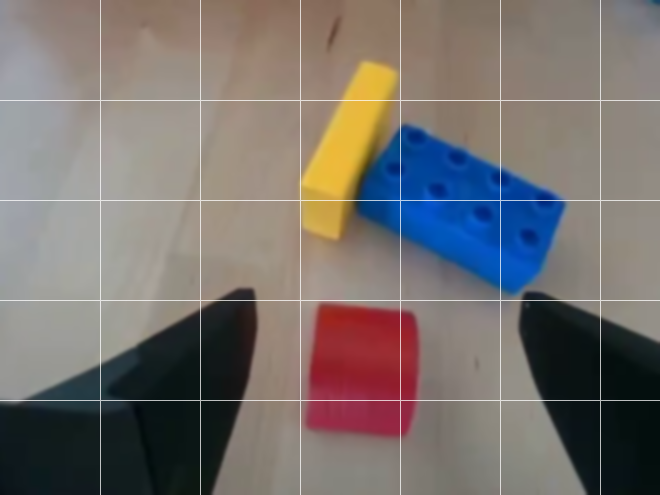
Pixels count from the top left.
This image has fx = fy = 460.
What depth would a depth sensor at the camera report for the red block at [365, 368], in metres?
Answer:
0.130m.
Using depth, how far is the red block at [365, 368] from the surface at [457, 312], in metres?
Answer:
0.046m.
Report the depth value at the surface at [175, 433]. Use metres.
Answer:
0.075m.
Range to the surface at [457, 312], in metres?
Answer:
0.159m.
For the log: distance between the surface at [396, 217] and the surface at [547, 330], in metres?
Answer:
0.077m.
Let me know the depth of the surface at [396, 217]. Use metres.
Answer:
0.162m.
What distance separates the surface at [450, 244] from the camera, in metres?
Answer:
0.157m.
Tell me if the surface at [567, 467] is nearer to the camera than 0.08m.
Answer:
No.
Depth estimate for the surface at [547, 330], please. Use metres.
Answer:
0.093m.
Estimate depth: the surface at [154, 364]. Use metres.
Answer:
0.073m.
